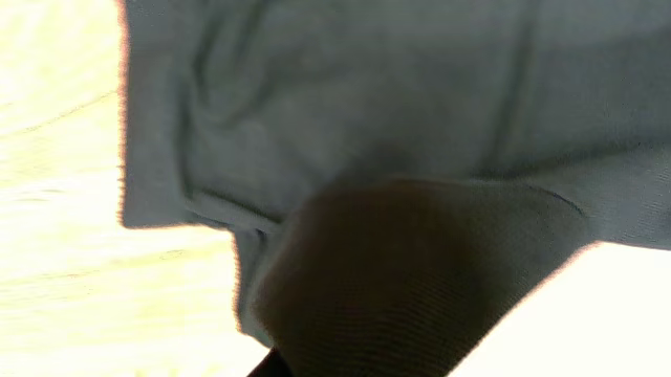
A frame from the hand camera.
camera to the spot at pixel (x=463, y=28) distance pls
Approx. 20.5 cm
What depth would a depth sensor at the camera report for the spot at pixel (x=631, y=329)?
Approx. 20.9 cm
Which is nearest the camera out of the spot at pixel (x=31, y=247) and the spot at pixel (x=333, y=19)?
The spot at pixel (x=333, y=19)
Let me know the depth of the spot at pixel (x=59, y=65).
Approx. 24.7 cm
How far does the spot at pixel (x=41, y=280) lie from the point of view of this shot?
Approx. 27.0 cm
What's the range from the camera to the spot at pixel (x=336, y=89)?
Approx. 22.0 cm
